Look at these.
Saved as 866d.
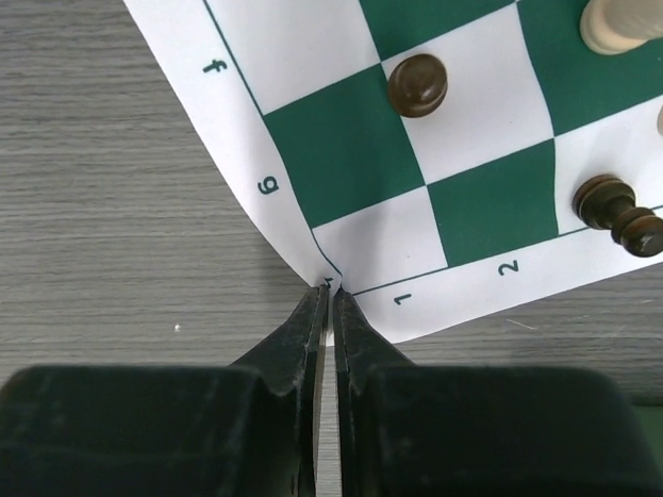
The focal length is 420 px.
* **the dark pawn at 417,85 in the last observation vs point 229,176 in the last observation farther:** point 229,176 in the last observation
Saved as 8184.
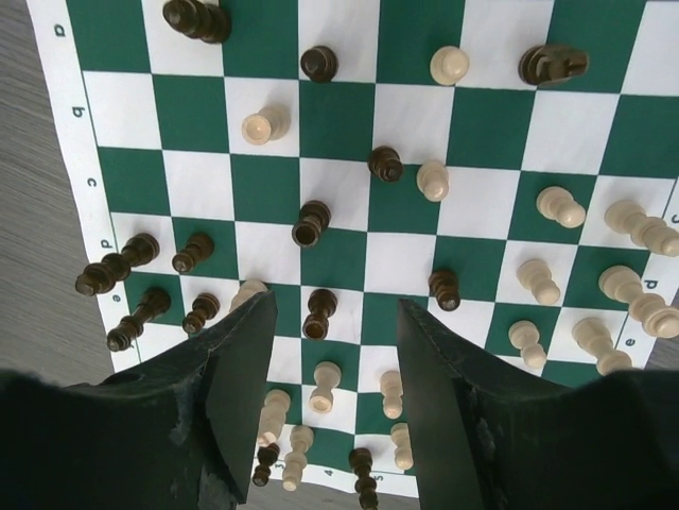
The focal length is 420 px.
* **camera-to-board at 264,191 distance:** 221 millimeters
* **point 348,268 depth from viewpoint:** 234 millimeters
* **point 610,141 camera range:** 194 millimeters
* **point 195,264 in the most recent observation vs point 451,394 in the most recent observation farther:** point 195,264 in the most recent observation
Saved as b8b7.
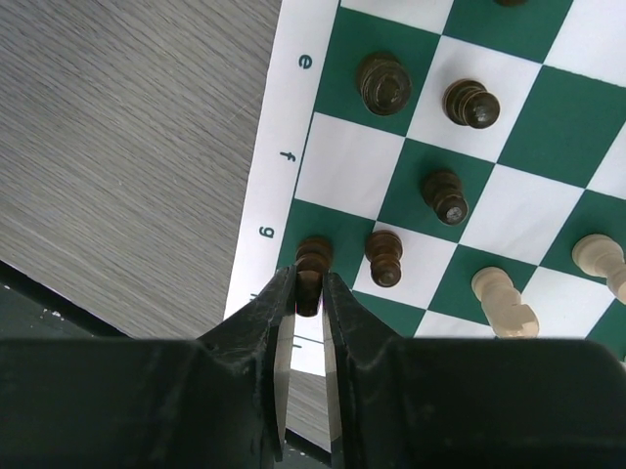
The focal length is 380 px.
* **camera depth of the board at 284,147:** 155 millimeters
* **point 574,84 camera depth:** 133 millimeters
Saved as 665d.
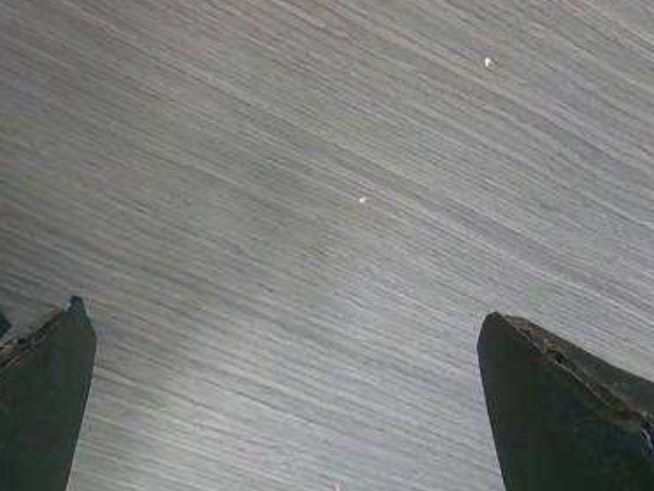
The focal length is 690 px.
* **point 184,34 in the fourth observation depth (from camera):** 241 millimeters
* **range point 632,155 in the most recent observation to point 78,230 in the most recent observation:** 221 millimeters
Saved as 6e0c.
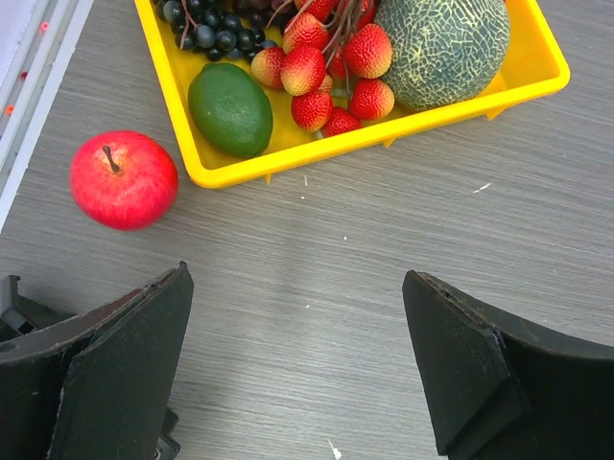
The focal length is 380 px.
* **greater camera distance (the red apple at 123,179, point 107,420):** the red apple at 123,179
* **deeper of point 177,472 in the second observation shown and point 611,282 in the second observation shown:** point 611,282 in the second observation shown
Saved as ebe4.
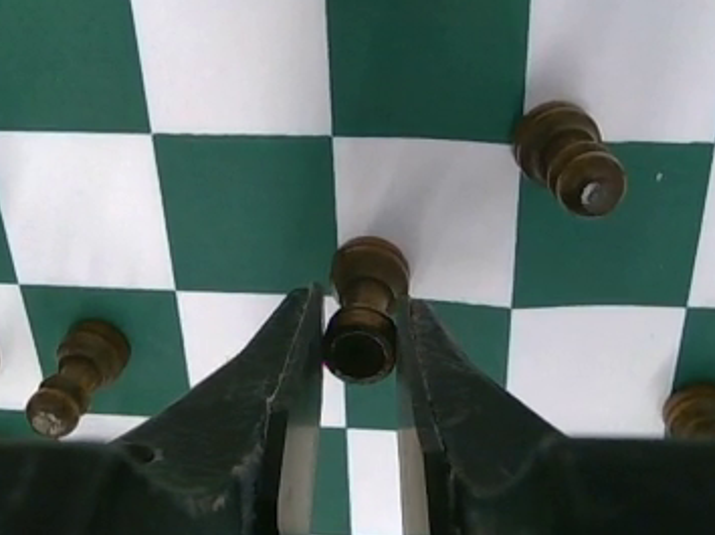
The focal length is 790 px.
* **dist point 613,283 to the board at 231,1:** 95 millimeters
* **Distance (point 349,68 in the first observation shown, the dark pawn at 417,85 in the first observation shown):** 20 millimeters
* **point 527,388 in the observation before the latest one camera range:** 68 millimeters
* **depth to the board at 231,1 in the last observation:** 144 millimeters
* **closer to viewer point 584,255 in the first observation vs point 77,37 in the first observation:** point 77,37 in the first observation
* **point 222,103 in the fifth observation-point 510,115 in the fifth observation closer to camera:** point 222,103 in the fifth observation
